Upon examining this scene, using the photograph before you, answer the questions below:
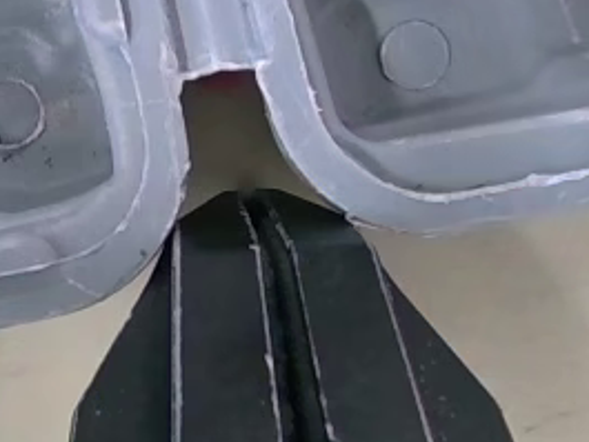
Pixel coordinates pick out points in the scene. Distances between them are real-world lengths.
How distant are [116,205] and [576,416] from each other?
6.1cm

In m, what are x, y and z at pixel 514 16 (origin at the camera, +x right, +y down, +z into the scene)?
(0.025, -0.024, 0.104)

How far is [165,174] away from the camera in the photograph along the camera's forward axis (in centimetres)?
8.1

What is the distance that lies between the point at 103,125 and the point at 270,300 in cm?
3.3

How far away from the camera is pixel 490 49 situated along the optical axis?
10.4 centimetres

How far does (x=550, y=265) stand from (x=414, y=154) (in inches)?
1.08

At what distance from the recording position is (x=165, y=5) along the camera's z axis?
8.3cm

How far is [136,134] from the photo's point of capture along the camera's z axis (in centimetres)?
8.1

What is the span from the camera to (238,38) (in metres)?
0.08

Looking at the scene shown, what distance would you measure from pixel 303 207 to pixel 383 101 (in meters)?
0.02

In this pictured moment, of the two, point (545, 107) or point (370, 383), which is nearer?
point (370, 383)

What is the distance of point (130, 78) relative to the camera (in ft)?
0.27

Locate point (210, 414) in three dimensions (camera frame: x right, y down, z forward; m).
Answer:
(-0.006, 0.014, 0.063)

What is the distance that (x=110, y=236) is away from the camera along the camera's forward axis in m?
0.08

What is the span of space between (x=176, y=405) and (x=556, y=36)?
0.07m

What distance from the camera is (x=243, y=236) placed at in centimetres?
8.6

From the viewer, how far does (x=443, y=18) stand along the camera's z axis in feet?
0.34

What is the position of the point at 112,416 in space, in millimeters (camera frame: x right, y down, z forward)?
(-14, 14, 64)

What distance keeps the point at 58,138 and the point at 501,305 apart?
54mm

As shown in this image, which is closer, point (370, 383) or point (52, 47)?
point (370, 383)
